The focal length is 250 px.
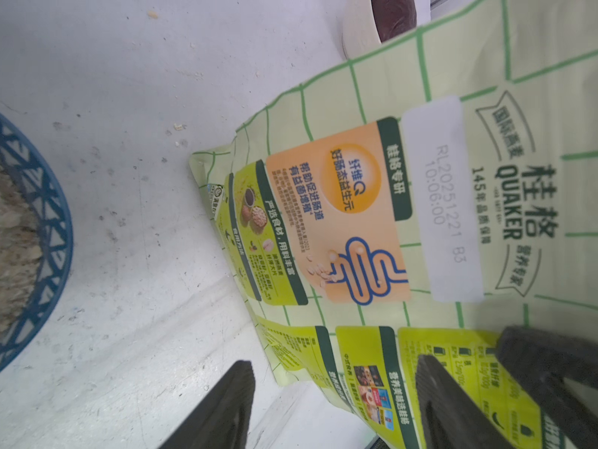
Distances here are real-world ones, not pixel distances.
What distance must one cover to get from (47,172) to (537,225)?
170 mm

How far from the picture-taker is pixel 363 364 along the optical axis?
127 mm

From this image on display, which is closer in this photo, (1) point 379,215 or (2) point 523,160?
(2) point 523,160

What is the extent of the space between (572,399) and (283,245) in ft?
0.398

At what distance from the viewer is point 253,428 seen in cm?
7.2

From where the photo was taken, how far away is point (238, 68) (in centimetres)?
21.2

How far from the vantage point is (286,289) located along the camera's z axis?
145 mm

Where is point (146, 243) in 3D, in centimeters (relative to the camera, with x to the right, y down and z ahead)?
(-9.7, 1.2, 17.1)

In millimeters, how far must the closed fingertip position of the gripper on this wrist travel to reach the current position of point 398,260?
49

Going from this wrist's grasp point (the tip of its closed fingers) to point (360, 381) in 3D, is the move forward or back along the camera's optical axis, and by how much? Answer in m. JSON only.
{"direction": "forward", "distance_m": 0.035}

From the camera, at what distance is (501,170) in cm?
7.3

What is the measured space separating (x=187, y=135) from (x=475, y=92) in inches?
6.95

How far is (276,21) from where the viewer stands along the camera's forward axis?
0.774 feet

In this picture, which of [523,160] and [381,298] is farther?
[381,298]

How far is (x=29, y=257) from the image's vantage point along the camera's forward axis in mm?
111

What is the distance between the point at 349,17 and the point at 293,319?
29.6 centimetres

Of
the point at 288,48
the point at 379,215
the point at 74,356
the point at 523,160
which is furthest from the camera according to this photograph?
the point at 288,48

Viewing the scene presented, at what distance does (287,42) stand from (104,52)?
0.151m

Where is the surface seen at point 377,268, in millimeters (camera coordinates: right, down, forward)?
(34, 18, 106)

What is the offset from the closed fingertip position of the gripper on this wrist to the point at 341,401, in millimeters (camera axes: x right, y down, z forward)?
(18, 53, 60)

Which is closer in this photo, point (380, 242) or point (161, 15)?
point (380, 242)

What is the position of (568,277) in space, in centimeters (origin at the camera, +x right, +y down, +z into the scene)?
(8.3, 1.5, 6.9)

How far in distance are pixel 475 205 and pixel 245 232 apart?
4.59 inches

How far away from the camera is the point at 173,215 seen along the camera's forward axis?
181 mm

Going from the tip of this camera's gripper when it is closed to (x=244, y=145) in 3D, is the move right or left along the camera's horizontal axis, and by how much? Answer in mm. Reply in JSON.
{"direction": "left", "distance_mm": 37}

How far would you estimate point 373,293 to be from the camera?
0.364 feet

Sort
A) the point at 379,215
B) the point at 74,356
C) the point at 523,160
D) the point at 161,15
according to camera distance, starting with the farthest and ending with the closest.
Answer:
the point at 161,15
the point at 74,356
the point at 379,215
the point at 523,160
